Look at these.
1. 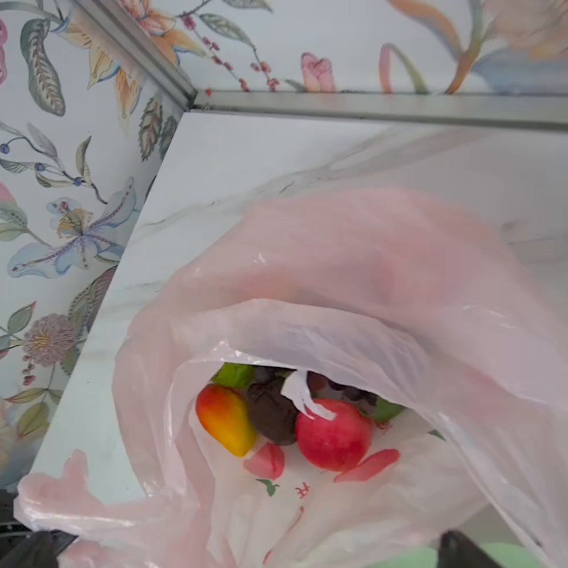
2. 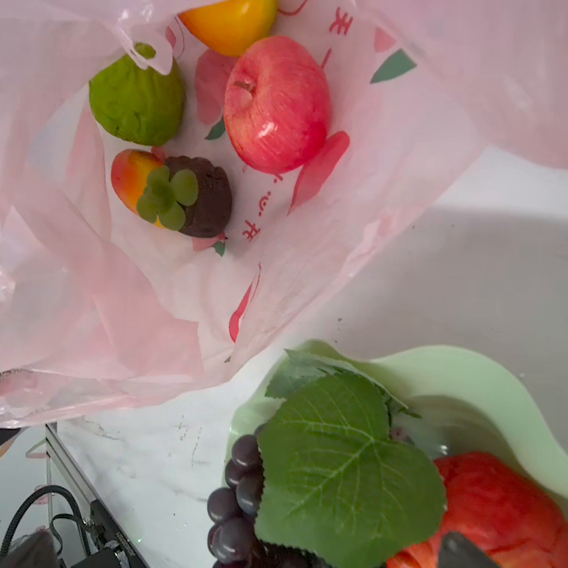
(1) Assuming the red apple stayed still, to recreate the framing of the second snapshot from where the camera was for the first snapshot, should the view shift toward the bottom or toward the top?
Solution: Toward the bottom
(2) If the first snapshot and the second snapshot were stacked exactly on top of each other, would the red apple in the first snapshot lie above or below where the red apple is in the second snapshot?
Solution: Below
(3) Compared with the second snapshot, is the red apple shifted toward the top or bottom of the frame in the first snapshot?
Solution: Bottom
